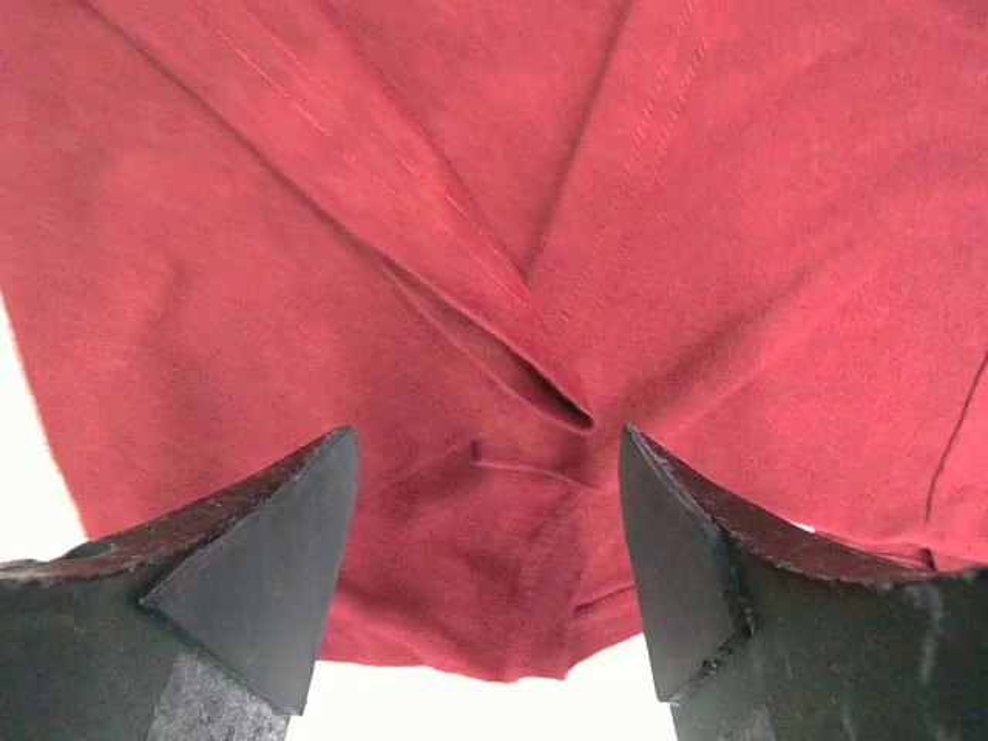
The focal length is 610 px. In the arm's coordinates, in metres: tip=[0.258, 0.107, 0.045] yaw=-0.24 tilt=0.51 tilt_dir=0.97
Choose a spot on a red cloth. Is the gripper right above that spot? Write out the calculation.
Red cloth: at (485, 232)
Where the gripper would land: (466, 382)
Offset right in the picture ≈ 0.007 m
Offset up in the picture ≈ 0.045 m
Picture right, in the arm's axes = (cos(yaw), sin(yaw)) = (cos(-0.24), sin(-0.24)) = (0.971, -0.238)
Picture up, in the arm's axes = (-sin(yaw), cos(yaw)) = (0.238, 0.971)
Move = offset right * picture right + offset up * picture up = 0.007 * (0.971, -0.238) + 0.045 * (0.238, 0.971) = (0.018, 0.042) m
Goal = tip + move = (0.258, 0.107) + (0.018, 0.042) = (0.276, 0.149) m
Length of the move = sqrt(0.018^2 + 0.042^2) = 0.046 m
Lined up (within 0.02 m)? 0.046 >= 0.02, so no
